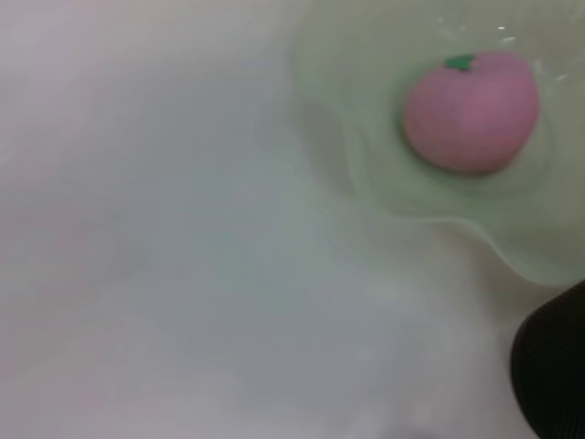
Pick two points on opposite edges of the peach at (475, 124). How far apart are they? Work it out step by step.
True span ≈ 5.2 cm
Edge pixels: (458, 70), (491, 171)
Span in the image = √((491 - 458)² + (171 - 70)²) = 106 px
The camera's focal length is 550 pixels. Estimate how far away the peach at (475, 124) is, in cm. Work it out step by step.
Depth = focal length · true span / span in the image = 550 · 5.2 / 106 = 27.0 cm
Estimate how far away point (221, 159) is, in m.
0.29
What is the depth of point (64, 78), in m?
0.30
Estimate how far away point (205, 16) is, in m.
0.33
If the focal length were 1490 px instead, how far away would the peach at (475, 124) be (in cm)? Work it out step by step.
Depth = focal length · true span / span in the image = 1490 · 5.2 / 106 = 73.1 cm
